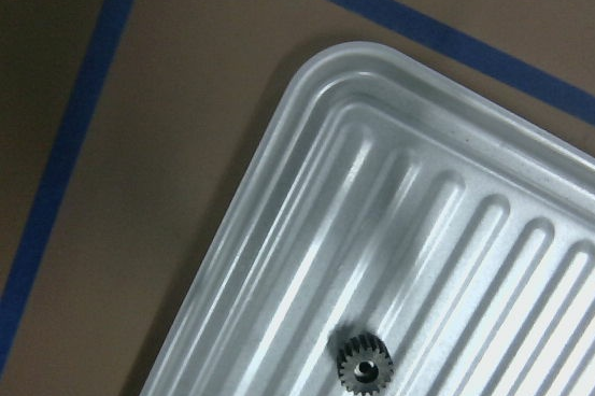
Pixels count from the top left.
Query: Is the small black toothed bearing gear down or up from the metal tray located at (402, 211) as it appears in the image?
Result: down
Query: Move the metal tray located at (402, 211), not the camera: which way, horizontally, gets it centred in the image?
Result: left
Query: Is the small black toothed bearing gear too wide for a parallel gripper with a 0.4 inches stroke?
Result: yes
